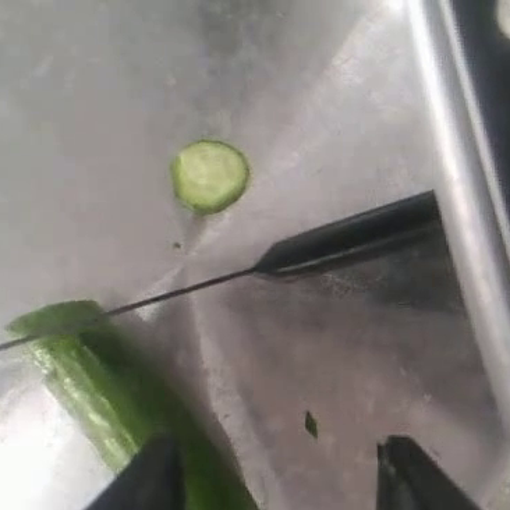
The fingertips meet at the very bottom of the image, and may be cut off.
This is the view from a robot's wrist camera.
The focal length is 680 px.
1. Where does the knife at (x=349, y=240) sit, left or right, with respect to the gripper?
right
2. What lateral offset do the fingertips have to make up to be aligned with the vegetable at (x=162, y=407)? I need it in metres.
left: 0.032 m
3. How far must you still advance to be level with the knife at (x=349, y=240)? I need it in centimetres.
approx. 10.4 cm
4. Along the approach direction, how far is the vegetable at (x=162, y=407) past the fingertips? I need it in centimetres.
approx. 6.3 cm
